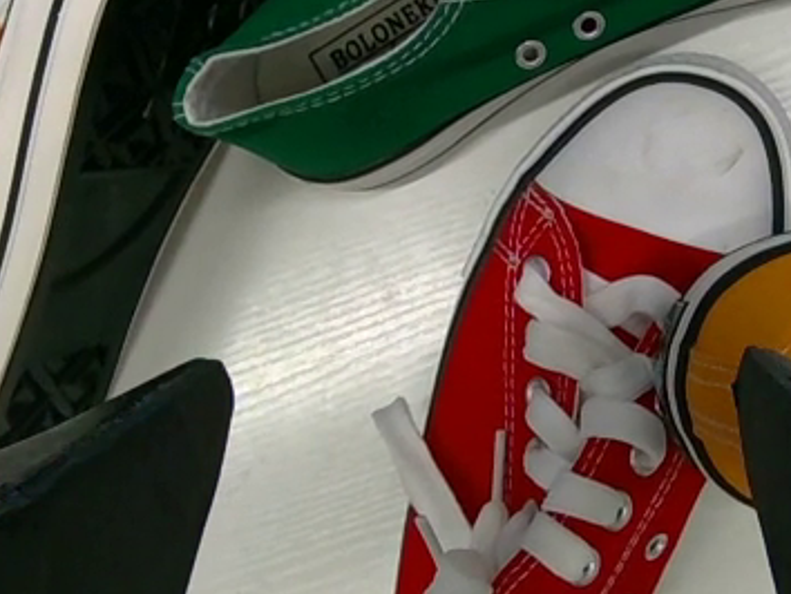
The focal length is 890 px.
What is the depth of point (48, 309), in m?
0.24
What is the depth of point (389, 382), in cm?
28.6
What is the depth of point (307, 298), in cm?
29.2
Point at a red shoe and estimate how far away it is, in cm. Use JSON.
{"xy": [548, 487], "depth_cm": 21.7}
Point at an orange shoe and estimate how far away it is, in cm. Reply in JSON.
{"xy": [56, 170], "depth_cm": 22.0}
